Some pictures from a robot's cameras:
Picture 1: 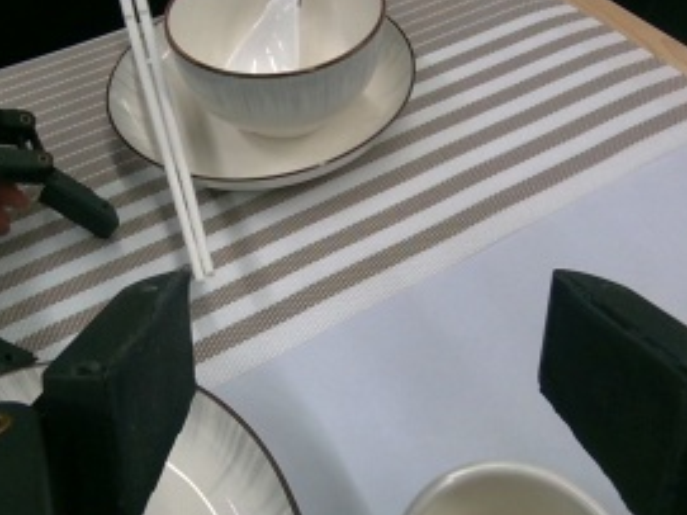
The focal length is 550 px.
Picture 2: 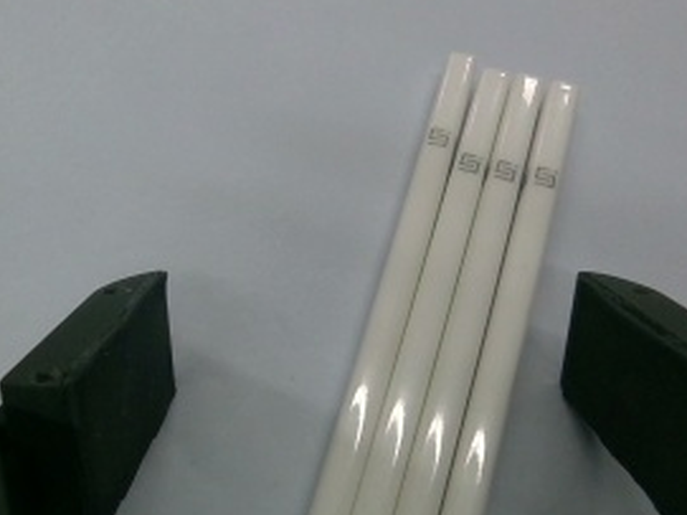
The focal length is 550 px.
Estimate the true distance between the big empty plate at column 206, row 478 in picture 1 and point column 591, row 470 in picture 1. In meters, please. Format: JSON {"estimate_m": 0.149}
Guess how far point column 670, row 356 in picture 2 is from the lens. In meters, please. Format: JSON {"estimate_m": 0.068}
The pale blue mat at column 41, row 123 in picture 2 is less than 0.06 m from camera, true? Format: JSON {"estimate": false}
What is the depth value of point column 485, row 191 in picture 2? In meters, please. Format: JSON {"estimate_m": 0.118}
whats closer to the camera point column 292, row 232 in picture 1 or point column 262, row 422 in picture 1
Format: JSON {"estimate": "point column 262, row 422 in picture 1"}
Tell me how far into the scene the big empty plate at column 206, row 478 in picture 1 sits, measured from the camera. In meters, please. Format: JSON {"estimate_m": 0.200}
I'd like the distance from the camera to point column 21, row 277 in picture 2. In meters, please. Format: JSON {"estimate_m": 0.111}
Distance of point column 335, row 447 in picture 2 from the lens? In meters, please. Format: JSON {"estimate_m": 0.094}
